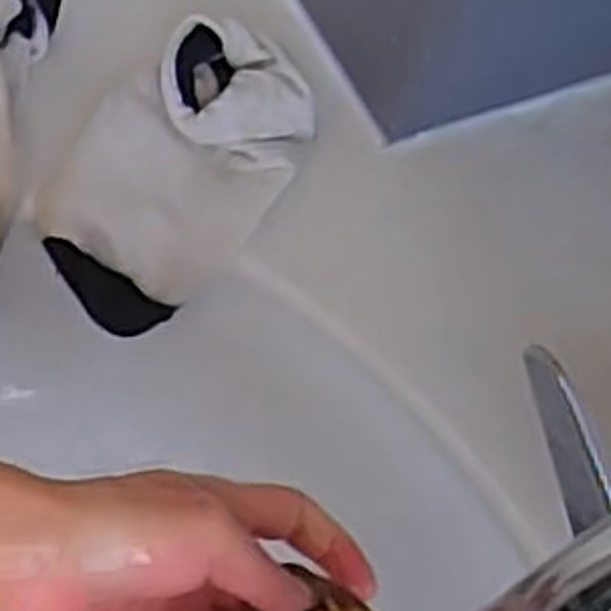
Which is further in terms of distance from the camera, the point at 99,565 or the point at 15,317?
the point at 15,317

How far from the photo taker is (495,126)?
1.936 feet

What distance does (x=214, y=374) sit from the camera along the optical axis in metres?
0.579

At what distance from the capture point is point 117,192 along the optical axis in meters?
0.528

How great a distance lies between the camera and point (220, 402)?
581 millimetres

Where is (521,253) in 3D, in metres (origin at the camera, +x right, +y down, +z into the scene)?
(0.101, -0.026, 0.574)

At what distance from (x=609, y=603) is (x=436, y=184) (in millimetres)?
353

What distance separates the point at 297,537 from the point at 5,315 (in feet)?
0.620

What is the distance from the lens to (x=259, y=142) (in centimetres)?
54.9

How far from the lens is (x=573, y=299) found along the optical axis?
22.53 inches

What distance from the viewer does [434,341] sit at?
55.2cm

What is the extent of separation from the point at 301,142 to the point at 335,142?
1.7 centimetres

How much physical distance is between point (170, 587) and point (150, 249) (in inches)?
7.53

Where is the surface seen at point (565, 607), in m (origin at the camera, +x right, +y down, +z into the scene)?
(0.050, 0.058, 0.245)

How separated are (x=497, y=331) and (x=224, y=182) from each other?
0.143 metres

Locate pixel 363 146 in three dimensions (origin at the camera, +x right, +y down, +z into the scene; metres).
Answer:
(0.028, -0.076, 0.566)

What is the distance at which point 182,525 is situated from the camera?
1.244 feet

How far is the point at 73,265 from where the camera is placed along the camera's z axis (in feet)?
1.783

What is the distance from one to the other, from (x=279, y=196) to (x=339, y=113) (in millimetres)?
58
